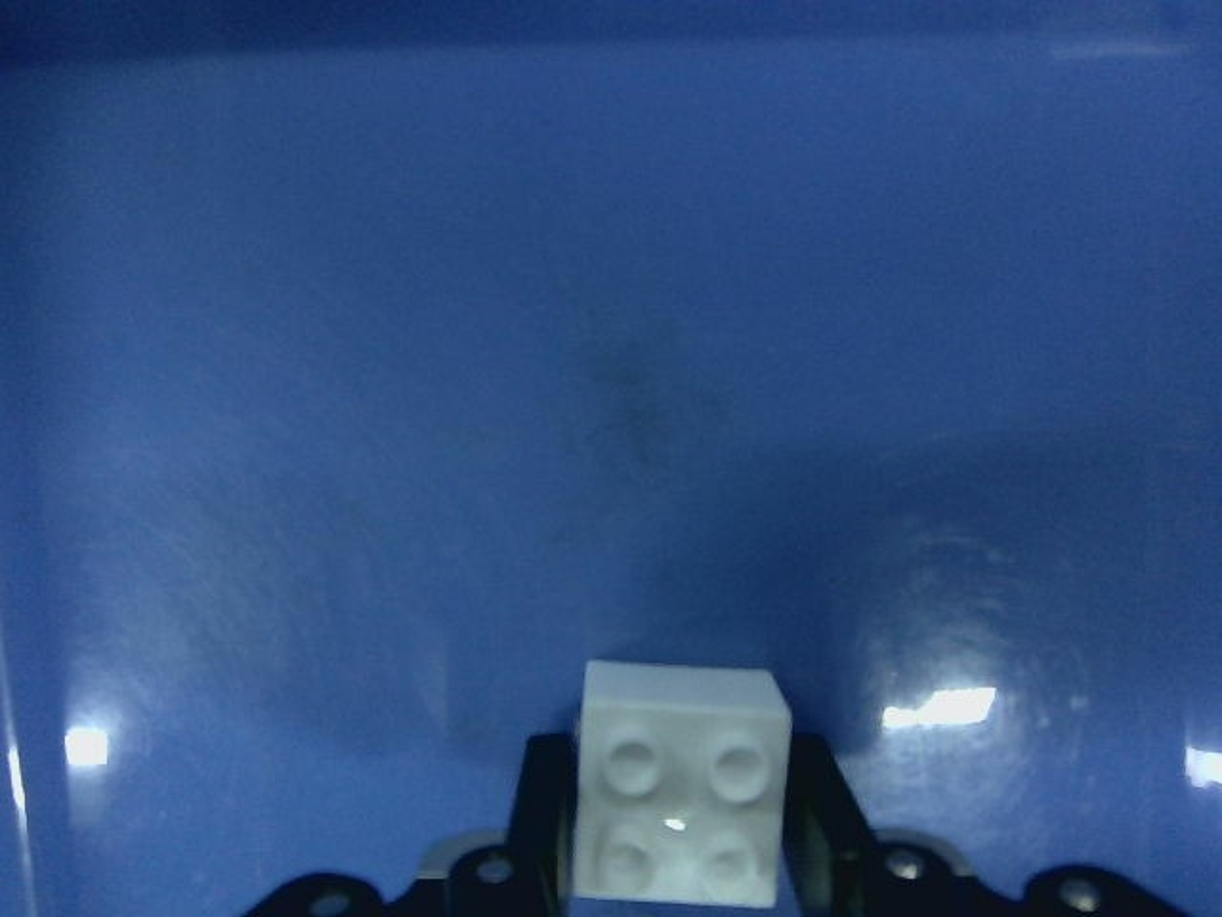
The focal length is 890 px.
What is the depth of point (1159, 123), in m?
0.151
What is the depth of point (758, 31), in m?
0.150
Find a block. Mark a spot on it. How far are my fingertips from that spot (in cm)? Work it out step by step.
Where the fingertips would meet: at (684, 779), depth ≈ 16.0 cm
Block: at (684, 746), depth ≈ 14.3 cm
Ahead = object depth − fingertip depth = 14.3 − 16.0 = -1.7 cm
Right of the fingertips ≈ -0.1 cm
Down from the fingertips ≈ -1.2 cm
Distance = √(ahead² + right² + down²) = √((-1.7)² + (-0.1)² + (-1.2)²) = 2.1 cm
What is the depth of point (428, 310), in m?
0.156
